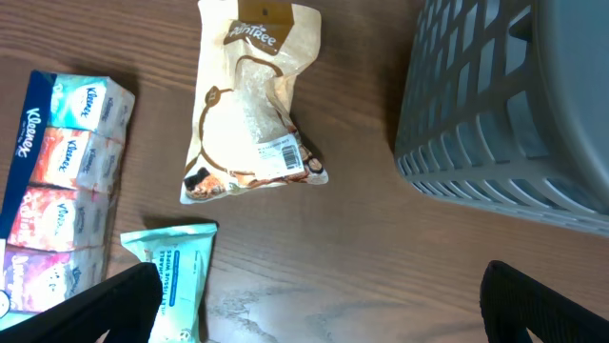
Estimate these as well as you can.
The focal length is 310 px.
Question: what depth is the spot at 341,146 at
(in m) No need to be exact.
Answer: 0.35 metres.

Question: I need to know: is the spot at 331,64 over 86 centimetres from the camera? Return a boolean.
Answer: False

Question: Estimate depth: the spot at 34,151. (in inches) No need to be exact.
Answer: 11 inches.

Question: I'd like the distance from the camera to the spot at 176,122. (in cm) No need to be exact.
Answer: 34 centimetres.

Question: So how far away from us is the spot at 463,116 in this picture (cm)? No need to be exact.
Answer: 16 centimetres.

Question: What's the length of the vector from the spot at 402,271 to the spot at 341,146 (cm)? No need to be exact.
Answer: 15 centimetres.

